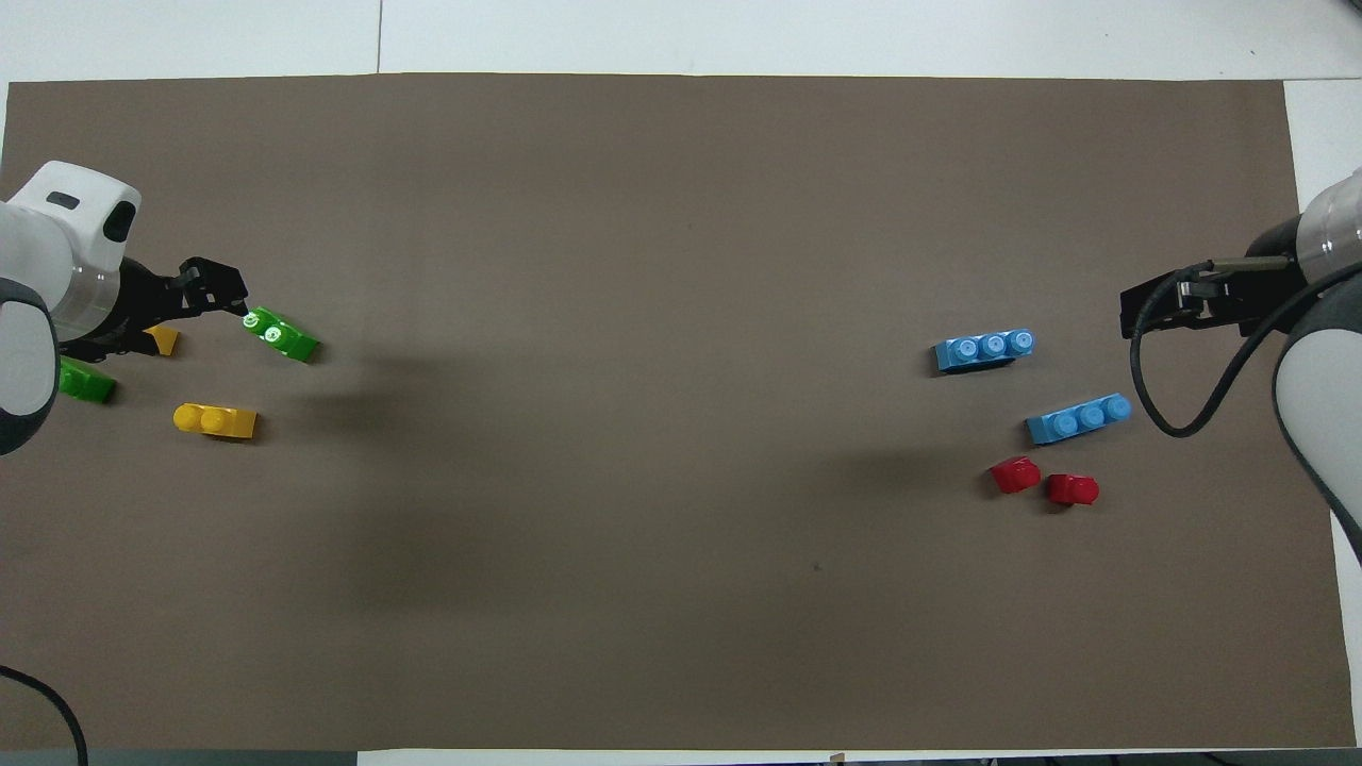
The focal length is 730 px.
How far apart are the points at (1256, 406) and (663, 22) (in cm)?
84.4
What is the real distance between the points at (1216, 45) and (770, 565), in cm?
85.5
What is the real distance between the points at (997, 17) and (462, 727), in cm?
106.2
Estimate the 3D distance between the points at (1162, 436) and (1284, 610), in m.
0.233
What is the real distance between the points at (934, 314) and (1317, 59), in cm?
58.1
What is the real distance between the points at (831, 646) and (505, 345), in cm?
51.1
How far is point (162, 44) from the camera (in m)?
0.917
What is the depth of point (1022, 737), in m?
0.813
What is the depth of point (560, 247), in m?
0.880
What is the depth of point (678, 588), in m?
0.836
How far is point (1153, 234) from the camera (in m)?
0.879
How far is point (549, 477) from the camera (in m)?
0.844
